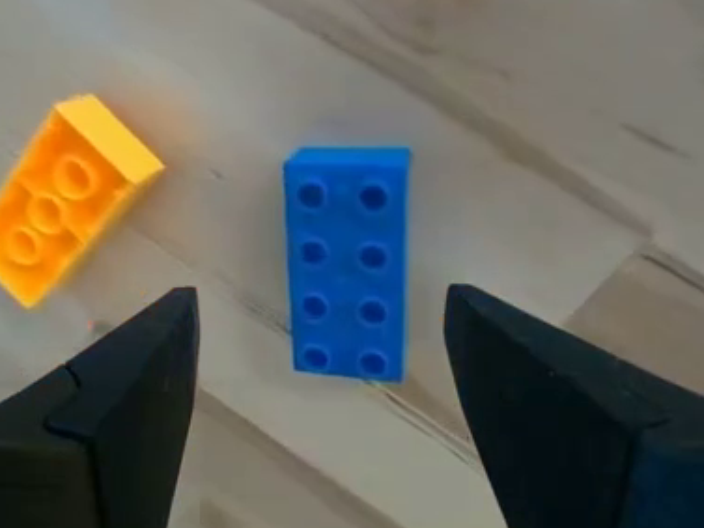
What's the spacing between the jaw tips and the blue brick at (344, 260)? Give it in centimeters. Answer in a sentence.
The gap from the gripper tips to the blue brick at (344, 260) is around 5.1 centimeters.
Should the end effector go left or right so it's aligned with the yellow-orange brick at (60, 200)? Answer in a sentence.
With respect to the fingers, the yellow-orange brick at (60, 200) is located on the left.
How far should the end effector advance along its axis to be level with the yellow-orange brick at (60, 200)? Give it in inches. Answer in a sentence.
The approach depth from the fingertips to the yellow-orange brick at (60, 200) is about 2.8 inches.
